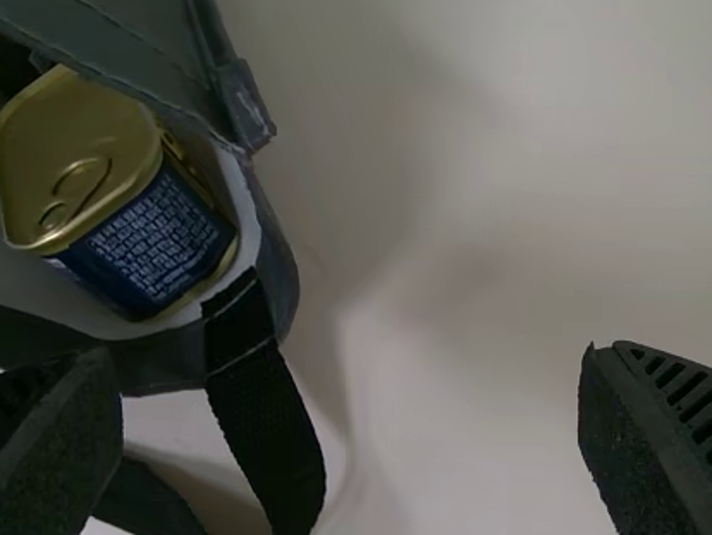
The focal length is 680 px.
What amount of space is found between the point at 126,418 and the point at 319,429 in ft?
0.256

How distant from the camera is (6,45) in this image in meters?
0.308

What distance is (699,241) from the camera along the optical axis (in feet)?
0.614

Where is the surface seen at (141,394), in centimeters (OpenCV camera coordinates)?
(-6.6, 4.0, 21.1)

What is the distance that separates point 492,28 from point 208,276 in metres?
0.134

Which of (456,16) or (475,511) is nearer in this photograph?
(475,511)

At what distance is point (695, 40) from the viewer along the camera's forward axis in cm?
21.2

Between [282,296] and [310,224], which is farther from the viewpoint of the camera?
[310,224]

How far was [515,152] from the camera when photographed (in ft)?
0.732

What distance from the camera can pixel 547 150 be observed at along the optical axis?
218 mm

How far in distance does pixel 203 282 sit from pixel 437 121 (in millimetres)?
98

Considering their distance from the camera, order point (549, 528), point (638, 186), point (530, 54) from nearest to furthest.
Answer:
1. point (549, 528)
2. point (638, 186)
3. point (530, 54)

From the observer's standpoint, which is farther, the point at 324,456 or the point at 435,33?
the point at 435,33

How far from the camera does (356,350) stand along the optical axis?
218 millimetres

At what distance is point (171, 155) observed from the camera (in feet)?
0.705

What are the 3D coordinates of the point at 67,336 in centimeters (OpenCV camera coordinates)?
(-9.0, 2.2, 21.5)

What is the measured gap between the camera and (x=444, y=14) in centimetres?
25.8

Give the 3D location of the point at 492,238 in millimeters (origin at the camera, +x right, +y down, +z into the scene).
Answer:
(43, -9, 214)

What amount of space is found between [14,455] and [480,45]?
210mm

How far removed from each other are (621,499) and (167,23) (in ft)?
0.465

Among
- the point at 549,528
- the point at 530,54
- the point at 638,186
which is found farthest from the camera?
the point at 530,54

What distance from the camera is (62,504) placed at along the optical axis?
0.310ft

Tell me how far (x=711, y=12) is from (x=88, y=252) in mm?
207
